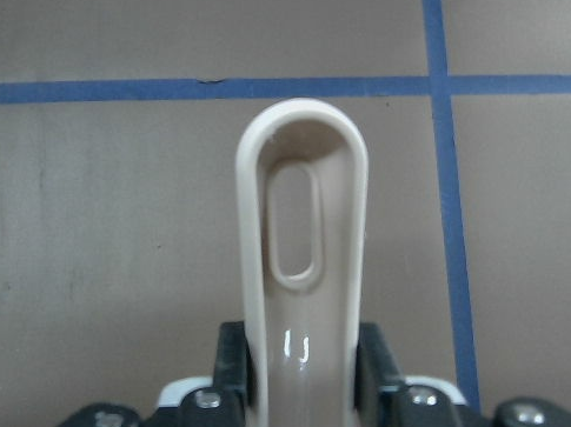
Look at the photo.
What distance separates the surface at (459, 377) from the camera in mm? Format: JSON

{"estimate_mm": 252}

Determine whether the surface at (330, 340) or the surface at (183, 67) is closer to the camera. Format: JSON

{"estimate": "surface at (330, 340)"}

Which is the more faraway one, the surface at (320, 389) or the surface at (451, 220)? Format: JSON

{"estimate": "surface at (451, 220)"}

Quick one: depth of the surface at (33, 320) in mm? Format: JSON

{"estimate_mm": 236}

